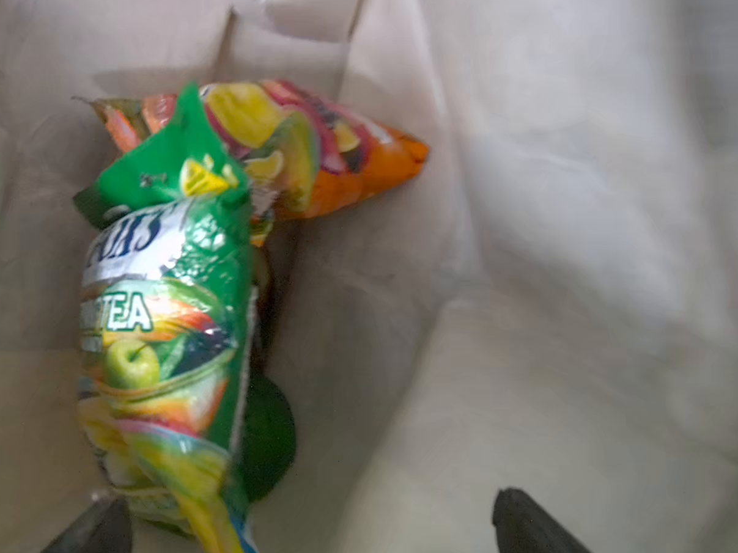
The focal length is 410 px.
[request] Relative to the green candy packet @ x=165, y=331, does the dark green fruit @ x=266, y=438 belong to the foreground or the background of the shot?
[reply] The background.
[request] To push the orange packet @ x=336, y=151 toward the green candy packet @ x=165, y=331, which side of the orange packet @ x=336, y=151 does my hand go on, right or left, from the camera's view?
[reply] Right.
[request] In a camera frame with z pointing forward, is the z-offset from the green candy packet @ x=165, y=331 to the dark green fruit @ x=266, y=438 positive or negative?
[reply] Positive.
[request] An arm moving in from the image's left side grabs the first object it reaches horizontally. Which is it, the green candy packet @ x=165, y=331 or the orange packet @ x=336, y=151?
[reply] The green candy packet.
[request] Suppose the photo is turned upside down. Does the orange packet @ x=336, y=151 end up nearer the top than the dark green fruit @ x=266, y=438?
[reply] No.
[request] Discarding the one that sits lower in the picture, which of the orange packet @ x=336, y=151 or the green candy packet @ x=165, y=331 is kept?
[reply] The orange packet.
